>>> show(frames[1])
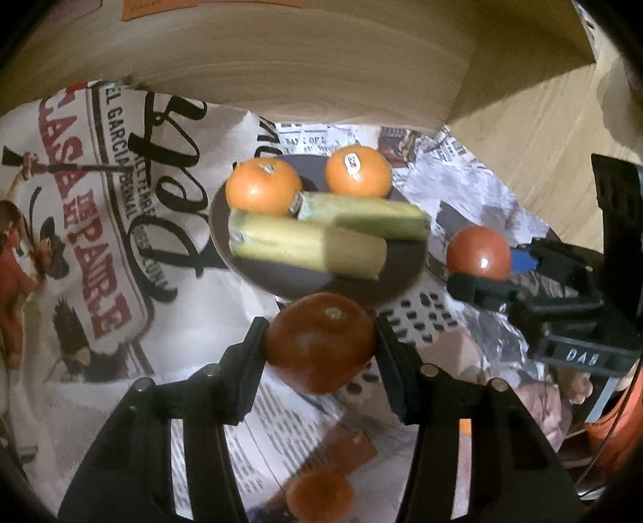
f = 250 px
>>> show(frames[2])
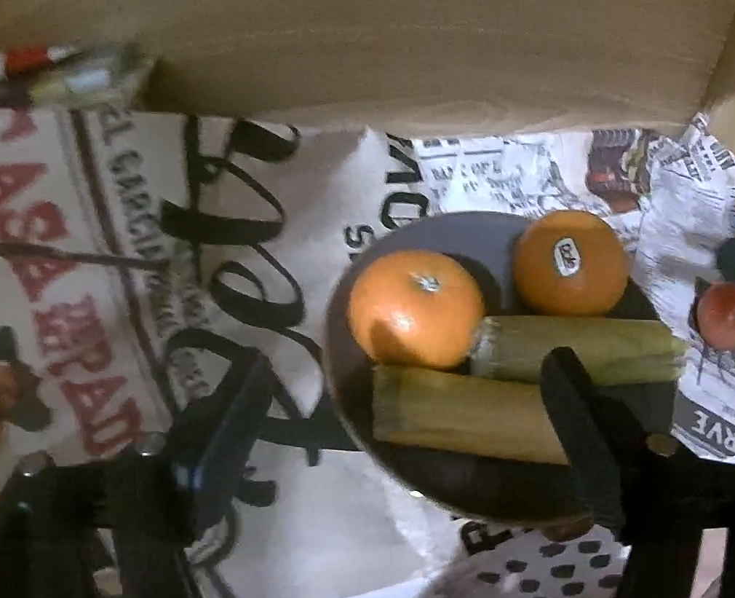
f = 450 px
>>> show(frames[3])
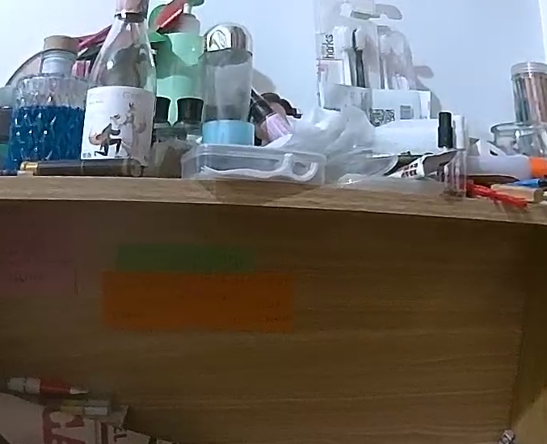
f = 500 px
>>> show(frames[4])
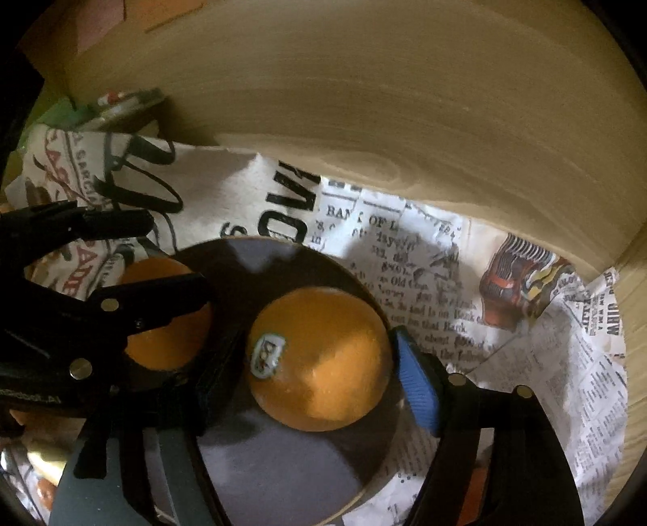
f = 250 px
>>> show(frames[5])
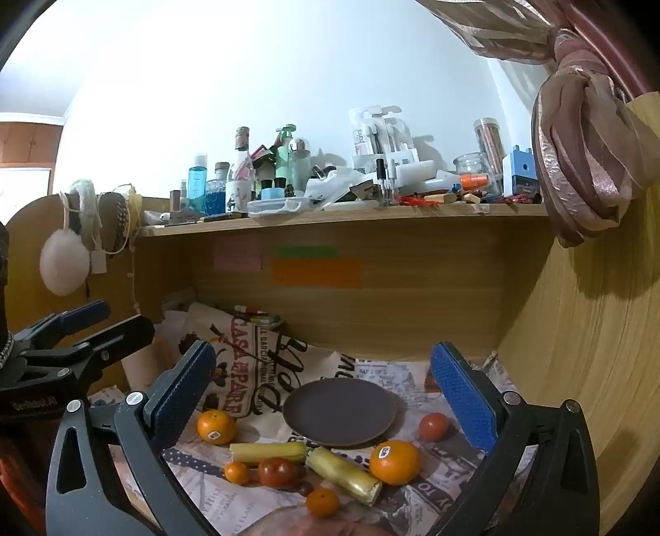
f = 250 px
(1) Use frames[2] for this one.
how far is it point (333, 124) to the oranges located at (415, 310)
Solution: 163 millimetres
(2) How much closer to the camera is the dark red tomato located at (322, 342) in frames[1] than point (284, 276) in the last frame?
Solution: 497 millimetres
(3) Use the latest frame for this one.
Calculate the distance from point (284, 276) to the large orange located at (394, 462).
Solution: 450 millimetres
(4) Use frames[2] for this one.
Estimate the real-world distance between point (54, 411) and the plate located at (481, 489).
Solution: 213 millimetres
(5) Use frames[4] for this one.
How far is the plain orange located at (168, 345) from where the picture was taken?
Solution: 106 millimetres
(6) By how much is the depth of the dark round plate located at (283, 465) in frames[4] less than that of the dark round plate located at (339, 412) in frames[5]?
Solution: 301 millimetres
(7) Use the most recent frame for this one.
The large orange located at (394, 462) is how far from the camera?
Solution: 230 millimetres
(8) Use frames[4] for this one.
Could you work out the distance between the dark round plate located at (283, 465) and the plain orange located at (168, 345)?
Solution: 86 millimetres
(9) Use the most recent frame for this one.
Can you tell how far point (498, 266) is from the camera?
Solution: 438 millimetres
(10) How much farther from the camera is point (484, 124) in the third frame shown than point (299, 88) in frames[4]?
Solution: 453 millimetres
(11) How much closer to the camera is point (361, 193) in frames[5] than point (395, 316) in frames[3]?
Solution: 274 millimetres
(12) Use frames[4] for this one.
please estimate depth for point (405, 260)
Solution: 196 millimetres
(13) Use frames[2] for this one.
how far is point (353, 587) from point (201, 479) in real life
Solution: 127 millimetres
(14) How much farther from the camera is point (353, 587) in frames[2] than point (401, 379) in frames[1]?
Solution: 88 millimetres
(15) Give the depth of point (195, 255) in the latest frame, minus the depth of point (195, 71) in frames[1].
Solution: 461 millimetres
